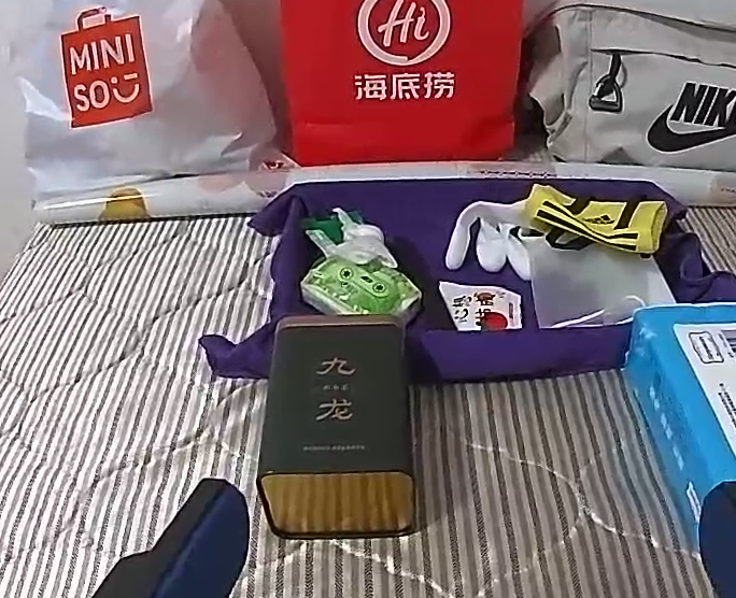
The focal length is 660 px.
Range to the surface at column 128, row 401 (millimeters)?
~441 millimeters
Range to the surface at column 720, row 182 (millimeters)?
~590 millimeters
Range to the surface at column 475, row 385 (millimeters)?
~439 millimeters
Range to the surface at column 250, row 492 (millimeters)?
~380 millimeters
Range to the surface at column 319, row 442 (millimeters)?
~329 millimeters
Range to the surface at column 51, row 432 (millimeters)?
~422 millimeters
